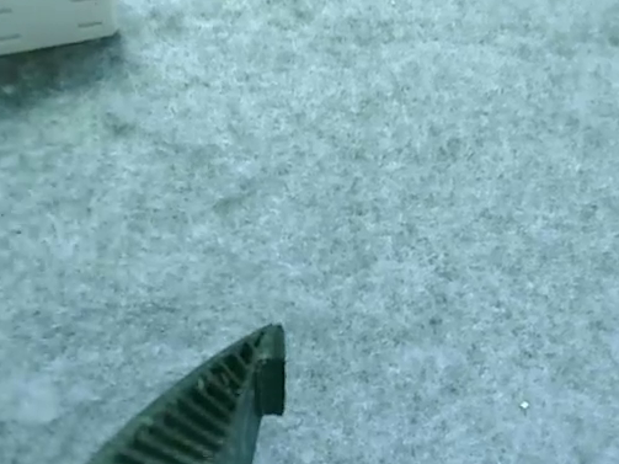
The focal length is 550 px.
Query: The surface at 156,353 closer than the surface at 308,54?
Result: Yes.
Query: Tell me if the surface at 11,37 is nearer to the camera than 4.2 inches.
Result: No.
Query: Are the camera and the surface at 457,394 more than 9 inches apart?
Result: No.
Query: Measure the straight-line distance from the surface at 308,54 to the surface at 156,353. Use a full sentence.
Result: The surface at 308,54 and the surface at 156,353 sit about 4.0 inches from each other.
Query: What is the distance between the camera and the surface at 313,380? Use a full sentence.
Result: Relative to the camera, the surface at 313,380 sits at a depth of 5.9 inches.
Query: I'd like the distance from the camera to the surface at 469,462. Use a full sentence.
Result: The photo places the surface at 469,462 at a depth of 5.8 inches.
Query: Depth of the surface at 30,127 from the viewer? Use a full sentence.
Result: In this image, the depth of the surface at 30,127 is roughly 6.3 inches.
